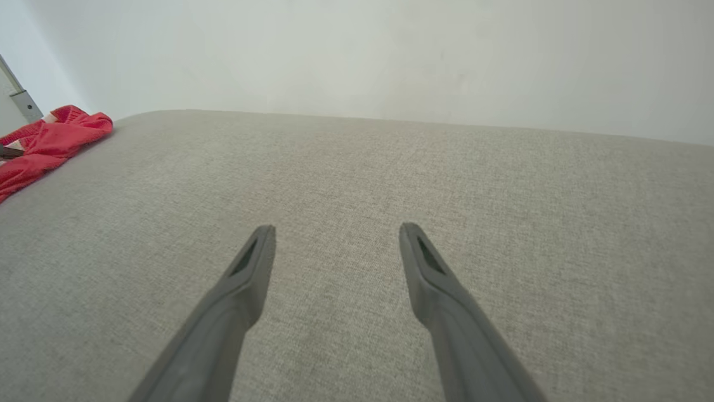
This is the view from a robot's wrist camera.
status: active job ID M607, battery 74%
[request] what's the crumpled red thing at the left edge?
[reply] a bunched-up cloth
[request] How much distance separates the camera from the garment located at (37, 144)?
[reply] Approximately 343 mm
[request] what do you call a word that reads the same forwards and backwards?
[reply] It's called a palindrome.
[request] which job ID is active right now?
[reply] The active job ID is M607.
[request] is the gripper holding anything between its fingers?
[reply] No, there's nothing between the fingers.
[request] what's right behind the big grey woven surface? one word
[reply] Wall
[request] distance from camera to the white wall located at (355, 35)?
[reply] Approximately 486 mm
